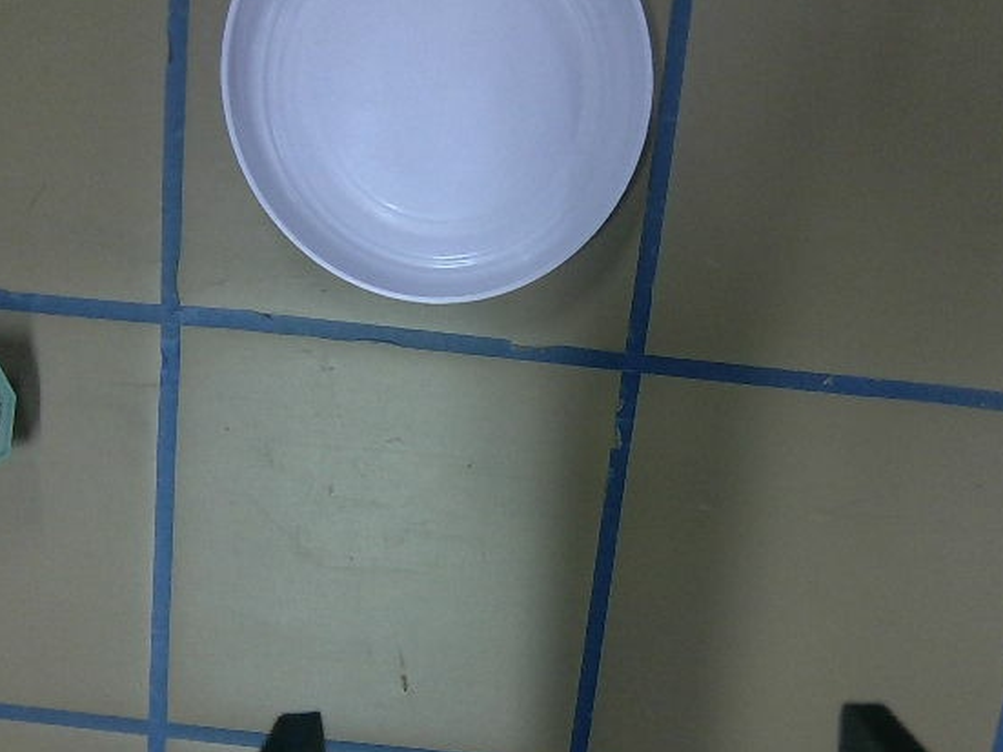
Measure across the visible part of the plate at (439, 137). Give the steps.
True size: about 19.5 cm
Edge pixels: (233, 142), (643, 142)
Size in the image = 643 - 233 = 410 px
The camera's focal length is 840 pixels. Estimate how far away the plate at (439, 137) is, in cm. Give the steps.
Distance = focal length * true size / size in the image = 840 * 19.5 / 410 = 40.0 cm
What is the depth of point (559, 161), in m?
0.42
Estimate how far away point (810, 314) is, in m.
0.44
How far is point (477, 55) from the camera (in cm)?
41.0
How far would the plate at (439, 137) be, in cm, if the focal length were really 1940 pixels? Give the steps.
Distance = focal length * true size / size in the image = 1940 * 19.5 / 410 = 92.3 cm
